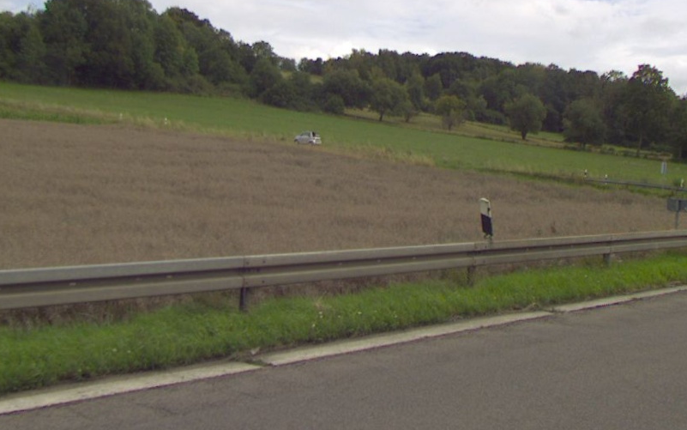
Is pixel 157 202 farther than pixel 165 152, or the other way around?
pixel 165 152

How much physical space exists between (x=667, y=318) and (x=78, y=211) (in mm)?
21513

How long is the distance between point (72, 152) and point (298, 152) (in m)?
21.2

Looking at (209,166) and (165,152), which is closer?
(209,166)

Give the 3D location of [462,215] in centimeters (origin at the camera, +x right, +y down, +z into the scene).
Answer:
(513, 4, 3745)

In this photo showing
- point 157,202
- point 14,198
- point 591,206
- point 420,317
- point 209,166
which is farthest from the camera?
point 209,166

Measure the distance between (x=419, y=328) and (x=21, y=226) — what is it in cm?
1612

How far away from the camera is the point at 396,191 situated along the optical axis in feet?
152

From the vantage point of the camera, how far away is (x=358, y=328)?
28.7ft

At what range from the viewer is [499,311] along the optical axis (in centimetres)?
1046

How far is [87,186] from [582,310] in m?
27.4

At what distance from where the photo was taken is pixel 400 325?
9.16m

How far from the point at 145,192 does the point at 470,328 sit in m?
27.8

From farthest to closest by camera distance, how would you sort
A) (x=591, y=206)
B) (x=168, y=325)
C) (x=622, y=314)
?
(x=591, y=206) > (x=622, y=314) > (x=168, y=325)

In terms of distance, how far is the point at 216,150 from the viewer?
62.0 meters

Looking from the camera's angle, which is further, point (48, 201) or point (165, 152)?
point (165, 152)

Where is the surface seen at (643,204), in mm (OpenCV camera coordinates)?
(17284, -585, 50725)

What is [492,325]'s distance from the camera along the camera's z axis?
9.49 meters

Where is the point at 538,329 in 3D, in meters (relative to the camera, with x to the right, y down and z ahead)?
(2.06, 1.17, 9.31)

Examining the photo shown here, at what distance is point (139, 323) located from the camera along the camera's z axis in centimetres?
772

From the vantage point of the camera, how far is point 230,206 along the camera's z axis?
32650mm

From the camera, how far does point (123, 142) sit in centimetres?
5754

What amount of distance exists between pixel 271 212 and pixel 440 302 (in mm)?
22811
